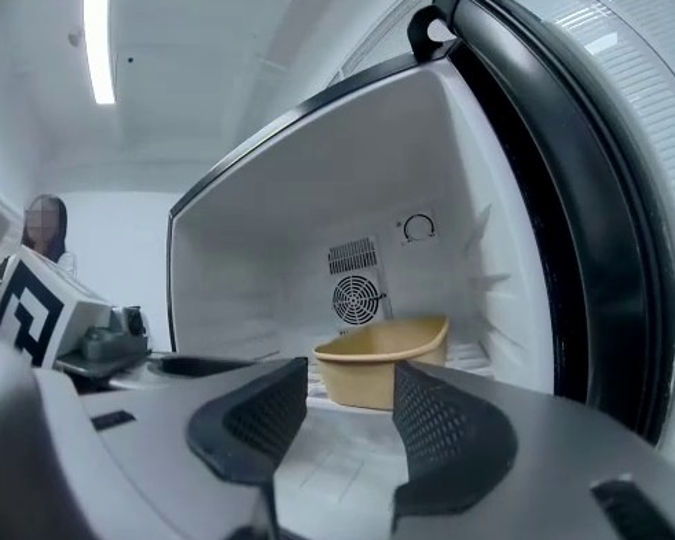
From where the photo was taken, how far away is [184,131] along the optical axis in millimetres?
2148

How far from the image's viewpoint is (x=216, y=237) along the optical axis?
313 mm

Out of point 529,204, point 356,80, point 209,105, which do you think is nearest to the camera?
point 529,204

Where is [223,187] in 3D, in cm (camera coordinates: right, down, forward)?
(-13.3, -9.4, 21.7)

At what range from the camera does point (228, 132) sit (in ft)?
7.84

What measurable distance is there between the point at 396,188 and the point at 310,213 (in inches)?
5.23

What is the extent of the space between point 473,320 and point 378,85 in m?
0.29

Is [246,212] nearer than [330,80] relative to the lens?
Yes

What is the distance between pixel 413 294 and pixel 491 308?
15.8 cm

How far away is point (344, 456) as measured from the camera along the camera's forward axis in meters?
0.27

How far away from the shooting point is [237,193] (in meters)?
0.23

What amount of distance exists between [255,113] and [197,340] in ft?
9.62

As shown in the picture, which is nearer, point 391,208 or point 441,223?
point 441,223

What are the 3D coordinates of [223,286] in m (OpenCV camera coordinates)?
(-0.189, 0.028, 0.324)

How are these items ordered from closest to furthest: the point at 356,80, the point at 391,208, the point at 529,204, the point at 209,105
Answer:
1. the point at 529,204
2. the point at 356,80
3. the point at 391,208
4. the point at 209,105

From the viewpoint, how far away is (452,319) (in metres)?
0.27

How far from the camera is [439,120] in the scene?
0.13 metres

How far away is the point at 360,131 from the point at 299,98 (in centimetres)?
193.2

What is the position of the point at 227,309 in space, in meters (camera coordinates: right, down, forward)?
(-0.182, 0.066, 0.323)

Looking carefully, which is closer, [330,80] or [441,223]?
[441,223]

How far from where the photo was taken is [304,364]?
0.11m

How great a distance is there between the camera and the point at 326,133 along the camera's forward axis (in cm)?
16.2

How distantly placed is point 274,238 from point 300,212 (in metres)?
0.11
